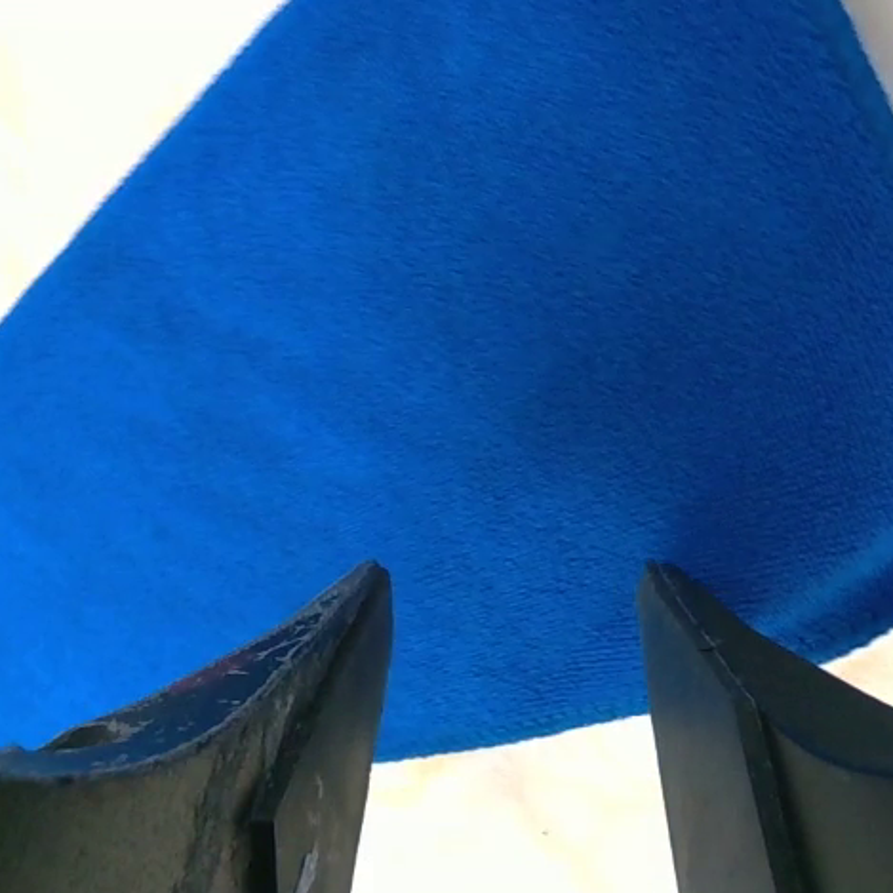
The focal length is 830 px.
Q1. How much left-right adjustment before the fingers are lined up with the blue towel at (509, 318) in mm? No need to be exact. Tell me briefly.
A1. 2 millimeters left, approximately.

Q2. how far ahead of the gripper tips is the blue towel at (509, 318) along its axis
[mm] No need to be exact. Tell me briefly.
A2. 40 millimeters from the fingertips.

